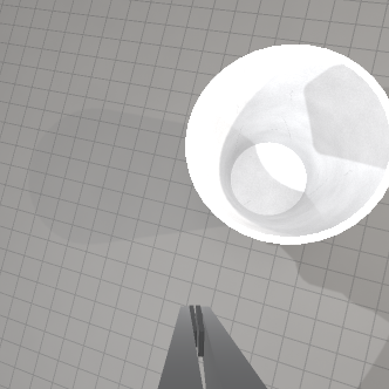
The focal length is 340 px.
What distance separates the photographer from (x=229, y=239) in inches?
10.04

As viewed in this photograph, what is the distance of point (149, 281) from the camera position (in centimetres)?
26.0

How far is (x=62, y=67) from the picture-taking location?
0.944 ft

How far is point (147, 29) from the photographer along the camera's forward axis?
280mm

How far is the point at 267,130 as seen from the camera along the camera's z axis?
232mm

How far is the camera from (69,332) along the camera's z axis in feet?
0.868

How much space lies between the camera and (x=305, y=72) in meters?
0.161

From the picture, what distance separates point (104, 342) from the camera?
260mm

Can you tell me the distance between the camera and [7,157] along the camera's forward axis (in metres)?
0.287
